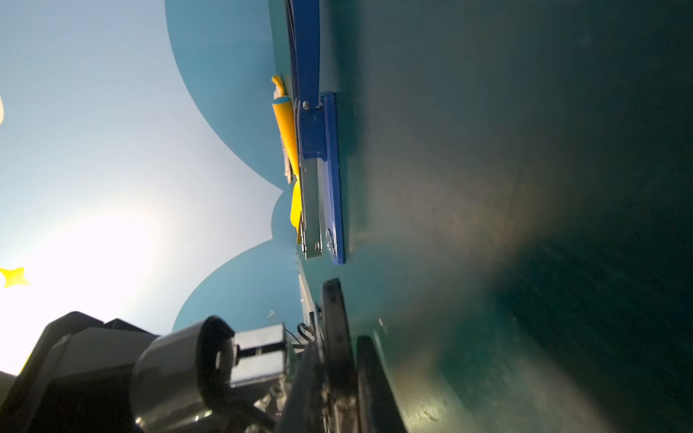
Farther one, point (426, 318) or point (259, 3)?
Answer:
That's point (259, 3).
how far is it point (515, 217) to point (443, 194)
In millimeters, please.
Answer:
Approximately 31 mm.
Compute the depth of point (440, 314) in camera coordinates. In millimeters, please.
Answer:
The depth is 126 mm.
